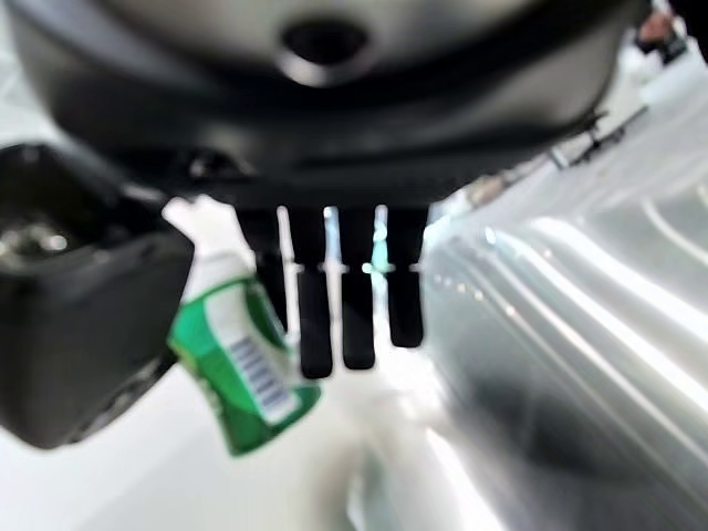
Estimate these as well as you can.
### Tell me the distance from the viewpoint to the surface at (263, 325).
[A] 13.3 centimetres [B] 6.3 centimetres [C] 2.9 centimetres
[A] 13.3 centimetres

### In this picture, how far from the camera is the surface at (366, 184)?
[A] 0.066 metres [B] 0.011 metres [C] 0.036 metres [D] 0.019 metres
[A] 0.066 metres

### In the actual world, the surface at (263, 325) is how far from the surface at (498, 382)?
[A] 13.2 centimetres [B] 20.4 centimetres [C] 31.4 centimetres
[A] 13.2 centimetres

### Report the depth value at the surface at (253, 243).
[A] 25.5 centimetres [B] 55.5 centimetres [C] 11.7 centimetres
[C] 11.7 centimetres

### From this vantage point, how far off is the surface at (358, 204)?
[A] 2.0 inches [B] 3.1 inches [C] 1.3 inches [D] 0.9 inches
[B] 3.1 inches

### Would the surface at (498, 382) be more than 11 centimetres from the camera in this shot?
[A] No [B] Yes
[B] Yes

